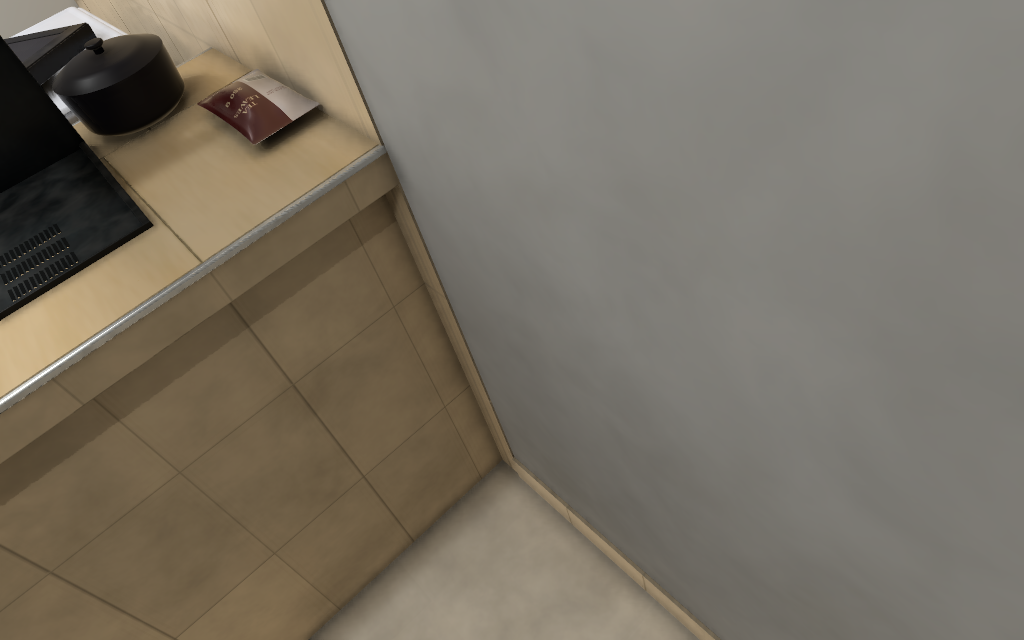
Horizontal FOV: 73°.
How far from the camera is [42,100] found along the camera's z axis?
102.4 cm

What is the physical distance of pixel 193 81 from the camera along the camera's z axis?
115.6 cm

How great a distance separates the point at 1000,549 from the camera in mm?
495

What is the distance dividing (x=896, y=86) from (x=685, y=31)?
127 millimetres

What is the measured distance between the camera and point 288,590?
1.307 metres

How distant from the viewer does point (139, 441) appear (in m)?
0.942

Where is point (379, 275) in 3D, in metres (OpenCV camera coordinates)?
(-0.208, -0.070, 1.088)

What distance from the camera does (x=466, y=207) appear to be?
0.833 m

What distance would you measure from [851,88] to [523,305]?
573mm

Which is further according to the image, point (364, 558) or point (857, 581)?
point (364, 558)

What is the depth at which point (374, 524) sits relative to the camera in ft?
4.559

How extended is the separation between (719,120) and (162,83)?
0.937 metres

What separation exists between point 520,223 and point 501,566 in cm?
92.6

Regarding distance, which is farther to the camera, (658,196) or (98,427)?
(98,427)

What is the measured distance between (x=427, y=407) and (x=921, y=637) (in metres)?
0.873

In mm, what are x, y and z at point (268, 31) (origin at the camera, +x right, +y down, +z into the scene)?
(-335, -397, 955)

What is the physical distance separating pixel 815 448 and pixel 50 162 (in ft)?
3.707

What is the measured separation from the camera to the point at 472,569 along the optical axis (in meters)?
1.450

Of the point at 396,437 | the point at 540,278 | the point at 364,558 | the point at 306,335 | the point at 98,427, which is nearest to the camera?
the point at 540,278

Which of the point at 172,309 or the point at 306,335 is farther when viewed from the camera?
the point at 306,335

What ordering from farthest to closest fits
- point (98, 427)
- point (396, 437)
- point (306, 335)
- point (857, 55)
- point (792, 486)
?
point (396, 437)
point (306, 335)
point (98, 427)
point (792, 486)
point (857, 55)

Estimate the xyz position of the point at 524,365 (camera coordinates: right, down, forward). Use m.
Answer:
(0.019, 0.069, 1.052)

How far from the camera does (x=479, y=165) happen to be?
0.735m
